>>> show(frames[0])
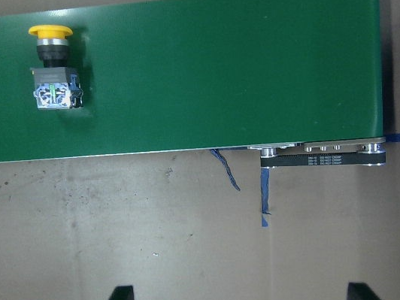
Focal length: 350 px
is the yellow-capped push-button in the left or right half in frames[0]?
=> Left
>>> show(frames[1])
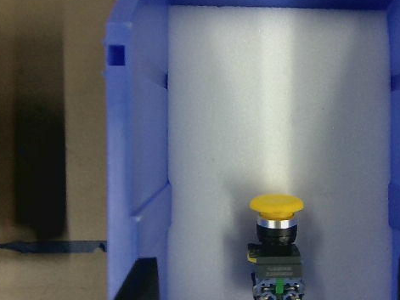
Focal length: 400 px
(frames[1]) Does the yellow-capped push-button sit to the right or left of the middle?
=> Right
